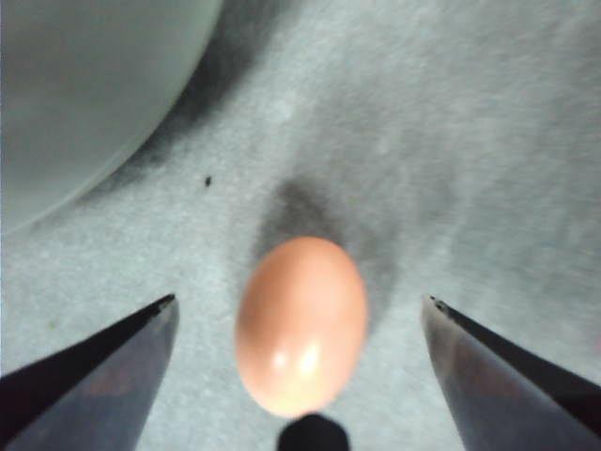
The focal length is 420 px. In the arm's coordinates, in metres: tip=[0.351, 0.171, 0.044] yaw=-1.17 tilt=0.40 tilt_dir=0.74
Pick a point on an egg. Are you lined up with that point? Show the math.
Egg: pixel (300, 324)
Going straight down, the gripper lands at: (307, 306)
Offset right in the image ~ -0.002 m
Offset up in the image ~ -0.004 m
Image right, in the arm's axes = (cos(yaw), sin(yaw)) = (cos(-1.17), sin(-1.17)) = (0.390, -0.921)
Image up, in the arm's axes = (-sin(yaw), cos(yaw)) = (0.921, 0.390)
Move = offset right * image right + offset up * image up = -0.002 * (0.390, -0.921) + (-0.004) * (0.921, 0.390) = (-0.004, 0.000) m
Goal = tip + move = (0.351, 0.171) + (-0.004, 0.000) = (0.347, 0.171) m
Length of the move = sqrt((-0.004)**2 + 0.000**2) = 0.004 m
Lined up (within 0.02 m)? 0.004 < 0.02, so yes
